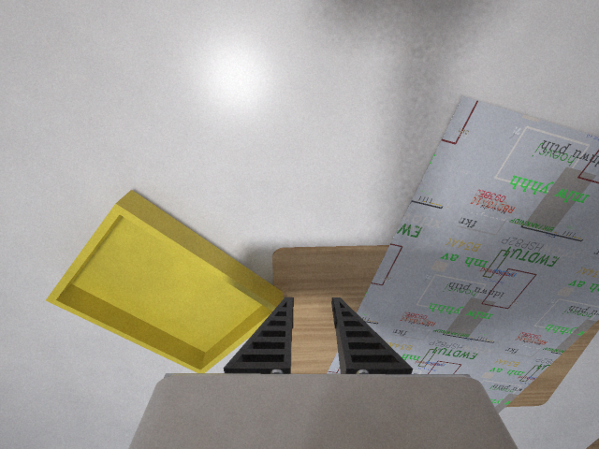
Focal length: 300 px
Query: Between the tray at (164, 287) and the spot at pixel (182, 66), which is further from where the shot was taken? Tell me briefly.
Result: Looks like the tray at (164, 287).
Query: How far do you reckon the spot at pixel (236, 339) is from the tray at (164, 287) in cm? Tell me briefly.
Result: Around 6.8cm.
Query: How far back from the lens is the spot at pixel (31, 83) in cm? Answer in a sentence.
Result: The spot at pixel (31, 83) sits about 15.8cm away.
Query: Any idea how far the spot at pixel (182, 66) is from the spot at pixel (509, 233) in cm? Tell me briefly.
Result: Roughly 23.5cm in a straight line.
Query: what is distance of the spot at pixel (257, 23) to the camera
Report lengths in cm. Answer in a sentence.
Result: I'd say 14.7cm.
